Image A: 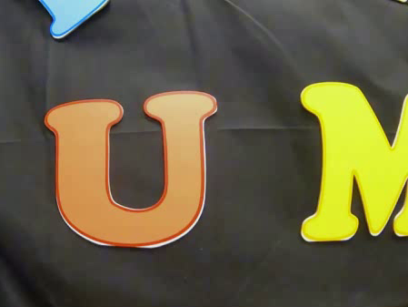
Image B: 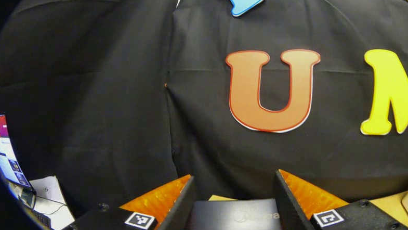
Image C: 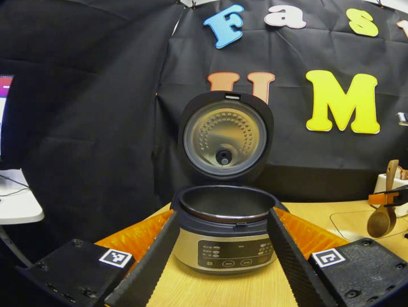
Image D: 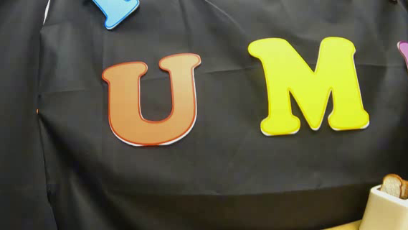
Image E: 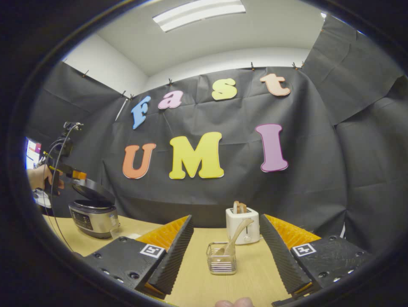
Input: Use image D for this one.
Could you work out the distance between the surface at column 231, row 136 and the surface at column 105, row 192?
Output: 42.3 cm
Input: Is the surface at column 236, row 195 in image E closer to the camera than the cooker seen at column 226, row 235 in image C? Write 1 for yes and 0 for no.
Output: 0
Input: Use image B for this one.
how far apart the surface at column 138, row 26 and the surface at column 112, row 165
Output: 64.6 cm
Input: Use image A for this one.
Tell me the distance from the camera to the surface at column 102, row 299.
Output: 44.9 cm
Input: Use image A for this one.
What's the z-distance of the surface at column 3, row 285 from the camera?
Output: 46.1 cm
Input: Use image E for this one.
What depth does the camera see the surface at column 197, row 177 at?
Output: 81.0 cm
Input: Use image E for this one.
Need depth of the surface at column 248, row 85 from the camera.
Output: 92.3 cm
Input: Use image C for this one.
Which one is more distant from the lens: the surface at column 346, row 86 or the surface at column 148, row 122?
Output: The surface at column 148, row 122
